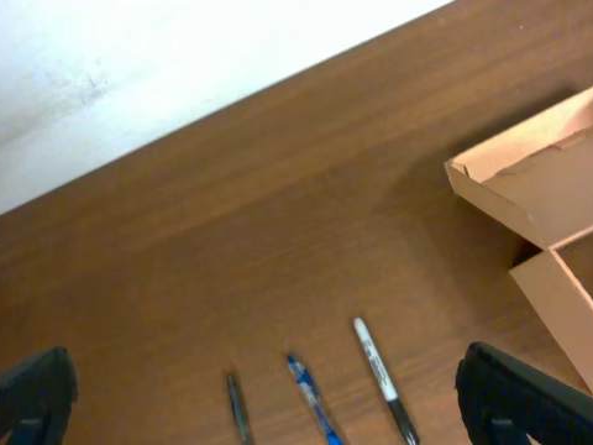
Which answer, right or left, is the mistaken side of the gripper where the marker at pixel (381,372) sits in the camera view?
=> left
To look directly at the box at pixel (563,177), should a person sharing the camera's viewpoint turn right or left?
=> right
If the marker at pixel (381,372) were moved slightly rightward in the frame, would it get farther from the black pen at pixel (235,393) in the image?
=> yes
